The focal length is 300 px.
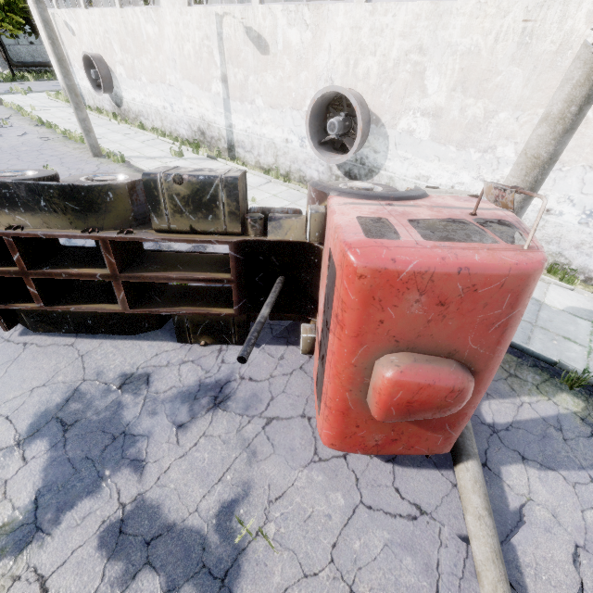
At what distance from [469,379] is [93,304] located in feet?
19.2

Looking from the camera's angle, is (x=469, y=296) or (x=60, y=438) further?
(x=60, y=438)

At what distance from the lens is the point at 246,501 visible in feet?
12.7

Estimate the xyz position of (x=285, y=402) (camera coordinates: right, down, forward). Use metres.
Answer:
(-0.18, 1.77, 4.95)

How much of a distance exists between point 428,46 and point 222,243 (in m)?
7.78

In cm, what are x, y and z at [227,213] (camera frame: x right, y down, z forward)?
(-104, -126, 449)

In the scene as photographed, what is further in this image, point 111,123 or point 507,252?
point 111,123

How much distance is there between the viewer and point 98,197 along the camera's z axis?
4.46 meters

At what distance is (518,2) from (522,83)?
1520 mm

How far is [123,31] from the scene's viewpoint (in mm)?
15305

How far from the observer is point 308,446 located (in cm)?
444

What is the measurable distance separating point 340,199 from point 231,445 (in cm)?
384

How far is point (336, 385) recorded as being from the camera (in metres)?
3.27

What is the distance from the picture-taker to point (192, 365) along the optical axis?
544 centimetres

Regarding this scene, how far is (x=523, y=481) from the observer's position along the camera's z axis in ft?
13.7

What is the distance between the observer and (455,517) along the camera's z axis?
12.6 feet

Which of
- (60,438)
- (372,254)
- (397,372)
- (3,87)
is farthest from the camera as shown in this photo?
(3,87)

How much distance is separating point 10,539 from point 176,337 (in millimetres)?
3226

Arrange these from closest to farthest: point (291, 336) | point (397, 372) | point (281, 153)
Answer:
point (397, 372), point (291, 336), point (281, 153)

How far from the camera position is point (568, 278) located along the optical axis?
7.59 meters

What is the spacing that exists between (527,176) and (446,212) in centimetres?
137

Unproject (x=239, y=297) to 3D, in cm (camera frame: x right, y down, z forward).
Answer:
(-97, 2, 506)

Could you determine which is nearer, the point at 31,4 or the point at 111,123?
the point at 111,123
